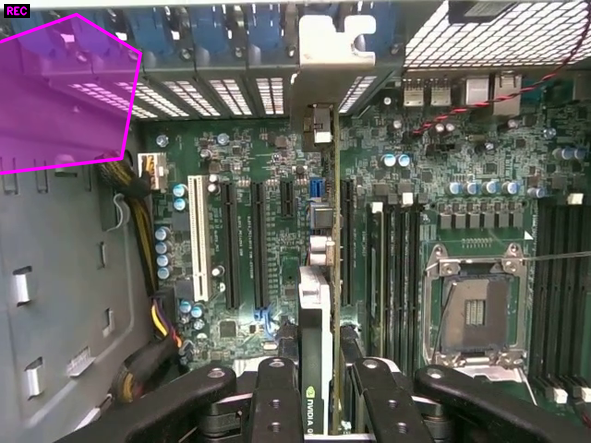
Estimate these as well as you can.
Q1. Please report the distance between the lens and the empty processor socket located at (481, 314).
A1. 26.9cm.

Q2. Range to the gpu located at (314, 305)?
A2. 13.1cm.

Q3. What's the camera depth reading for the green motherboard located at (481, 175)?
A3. 25.7cm.

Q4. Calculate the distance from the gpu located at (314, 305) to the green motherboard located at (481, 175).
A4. 19.0cm.

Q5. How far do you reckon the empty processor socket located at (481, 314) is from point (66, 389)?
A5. 26.5cm.

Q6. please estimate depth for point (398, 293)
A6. 26.2cm.

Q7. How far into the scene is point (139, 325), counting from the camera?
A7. 24.5cm.

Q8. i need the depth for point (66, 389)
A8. 16.4cm.

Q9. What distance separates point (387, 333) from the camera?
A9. 26.6cm.

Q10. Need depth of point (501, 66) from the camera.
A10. 21.2cm.

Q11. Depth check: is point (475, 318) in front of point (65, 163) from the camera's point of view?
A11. No.

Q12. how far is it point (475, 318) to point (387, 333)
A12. 6.7cm.

